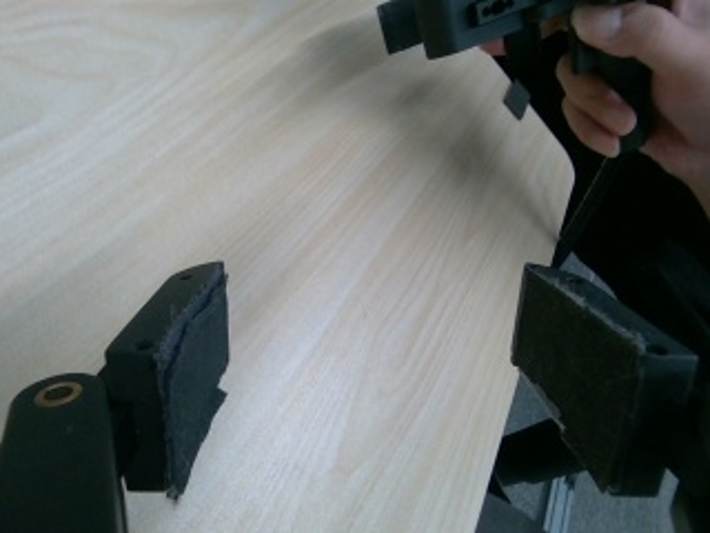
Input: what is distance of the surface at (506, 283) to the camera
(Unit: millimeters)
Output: Roughly 288 millimeters
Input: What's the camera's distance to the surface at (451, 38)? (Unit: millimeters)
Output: Roughly 186 millimeters
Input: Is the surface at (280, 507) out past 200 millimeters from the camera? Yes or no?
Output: No
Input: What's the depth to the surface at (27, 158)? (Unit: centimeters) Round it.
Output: Roughly 15 centimeters
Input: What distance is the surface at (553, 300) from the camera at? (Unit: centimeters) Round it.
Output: Roughly 9 centimeters
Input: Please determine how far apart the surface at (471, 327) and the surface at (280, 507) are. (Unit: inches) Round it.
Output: Roughly 5 inches
